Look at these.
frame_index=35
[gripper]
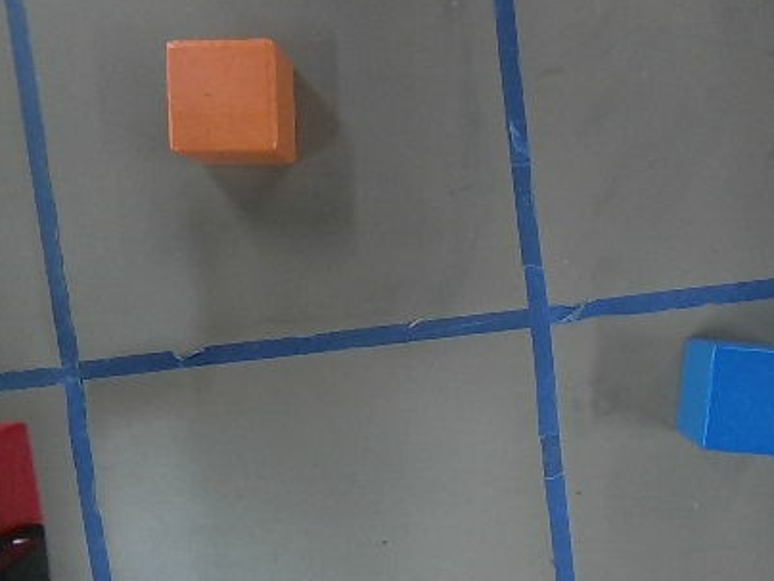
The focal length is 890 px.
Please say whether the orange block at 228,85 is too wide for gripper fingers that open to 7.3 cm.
no
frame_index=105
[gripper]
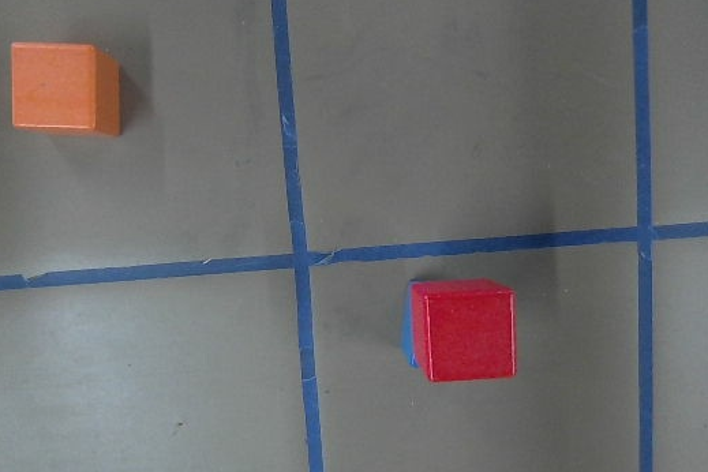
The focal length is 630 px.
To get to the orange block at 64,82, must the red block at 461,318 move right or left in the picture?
left
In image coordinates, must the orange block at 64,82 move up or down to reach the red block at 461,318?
down
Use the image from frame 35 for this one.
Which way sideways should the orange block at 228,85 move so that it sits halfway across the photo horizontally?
right
